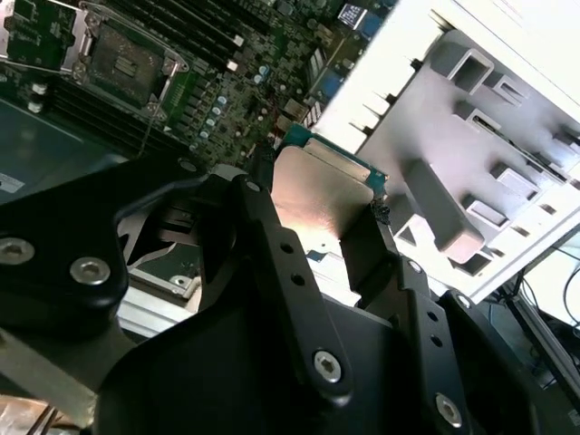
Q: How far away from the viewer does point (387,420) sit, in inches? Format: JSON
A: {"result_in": 2.6}
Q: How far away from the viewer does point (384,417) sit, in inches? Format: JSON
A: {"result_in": 2.6}
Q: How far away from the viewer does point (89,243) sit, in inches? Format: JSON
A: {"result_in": 2.7}
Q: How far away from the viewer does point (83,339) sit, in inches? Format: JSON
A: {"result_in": 2.4}
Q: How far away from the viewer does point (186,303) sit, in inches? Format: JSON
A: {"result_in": 11.5}
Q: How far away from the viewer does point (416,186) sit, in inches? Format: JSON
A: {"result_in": 15.1}
